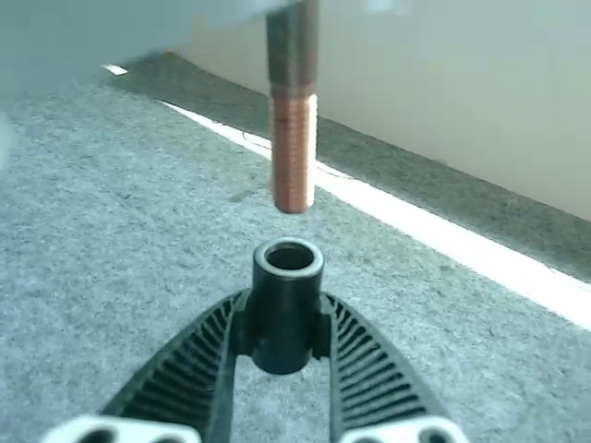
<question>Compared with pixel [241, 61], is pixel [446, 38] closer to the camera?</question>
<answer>Yes</answer>
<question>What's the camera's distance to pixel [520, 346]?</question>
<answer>I'd say 279 mm.</answer>
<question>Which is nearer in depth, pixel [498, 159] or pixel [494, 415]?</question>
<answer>pixel [494, 415]</answer>
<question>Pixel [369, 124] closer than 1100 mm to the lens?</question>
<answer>Yes</answer>
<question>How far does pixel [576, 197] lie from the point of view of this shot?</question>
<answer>It's about 422 mm away.</answer>
